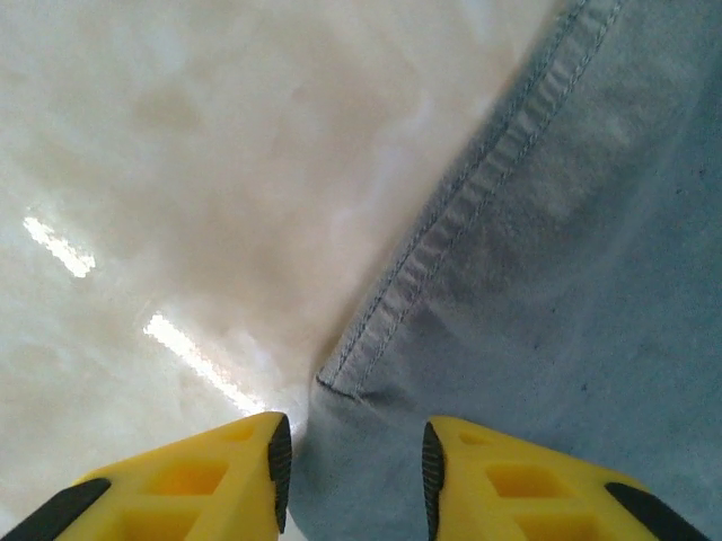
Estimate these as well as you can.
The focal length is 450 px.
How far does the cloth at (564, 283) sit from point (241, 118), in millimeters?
It's about 98 millimeters.
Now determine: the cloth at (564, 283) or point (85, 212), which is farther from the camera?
The farther one is the cloth at (564, 283).
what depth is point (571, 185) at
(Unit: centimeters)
11.8 centimeters or so.
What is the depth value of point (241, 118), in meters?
Point (241, 118) sits about 0.100 meters away.
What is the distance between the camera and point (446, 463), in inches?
Estimated at 3.0 inches.
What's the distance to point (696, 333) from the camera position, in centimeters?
14.6 centimeters or so.
